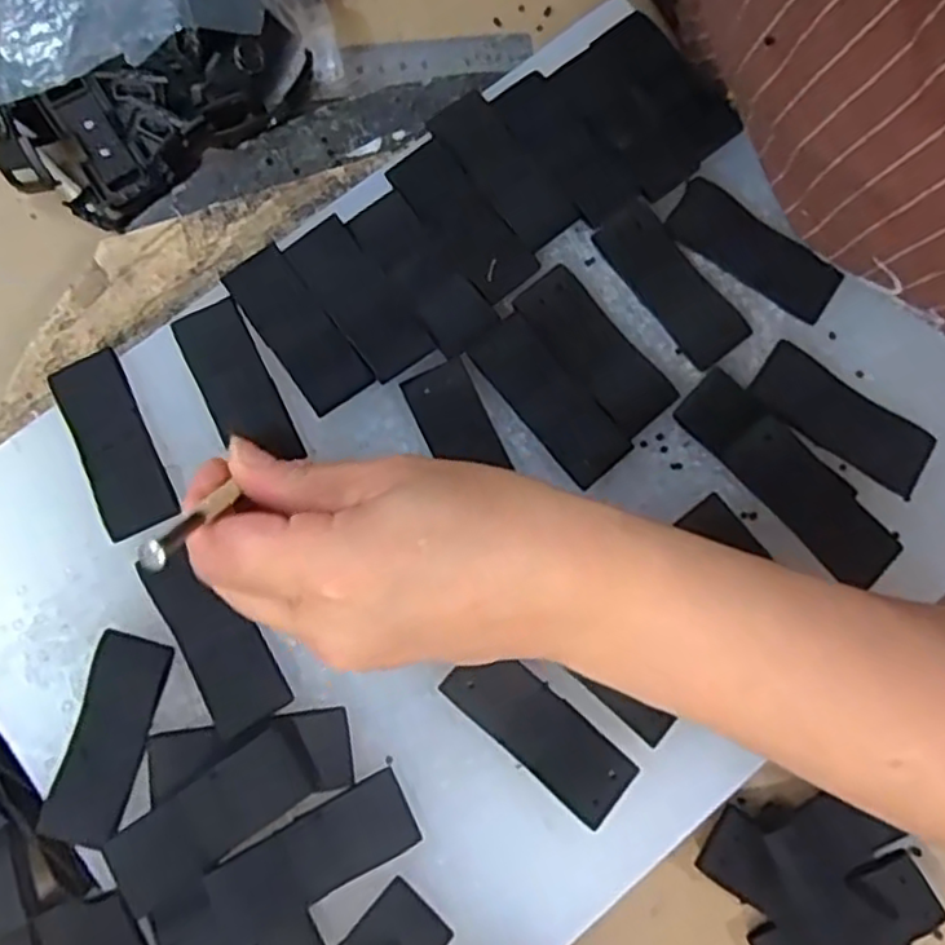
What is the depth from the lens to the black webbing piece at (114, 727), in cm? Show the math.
Opposite edges: (142, 637), (70, 845)
Real size across the view ~ 7.4 cm
Size in pixels = sqrt((142 - 70)**2 + (845 - 637)**2) = 220 px
Focal length ~ 800 px
Distance from the camera = focal length * real size / size in pixels = 800 * 7.4 / 220 = 26.9 cm
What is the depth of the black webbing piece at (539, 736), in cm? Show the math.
Opposite edges: (457, 669), (612, 810)
Real size across the view ~ 7.1 cm
Size in pixels = sqrt((612 - 457)**2 + (810 - 669)**2) = 210 px
Distance from the camera = focal length * real size / size in pixels = 800 * 7.1 / 210 = 27.0 cm
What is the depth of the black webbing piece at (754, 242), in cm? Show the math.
Opposite edges: (678, 201), (830, 301)
Real size across the view ~ 7.0 cm
Size in pixels = sqrt((830 - 678)**2 + (301 - 201)**2) = 182 px
Distance from the camera = focal length * real size / size in pixels = 800 * 7.0 / 182 = 30.8 cm
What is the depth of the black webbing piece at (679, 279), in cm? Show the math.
Opposite edges: (613, 216), (728, 354)
Real size across the view ~ 6.8 cm
Size in pixels = sqrt((728 - 613)**2 + (354 - 216)**2) = 180 px
Distance from the camera = focal length * real size / size in pixels = 800 * 6.8 / 180 = 30.2 cm
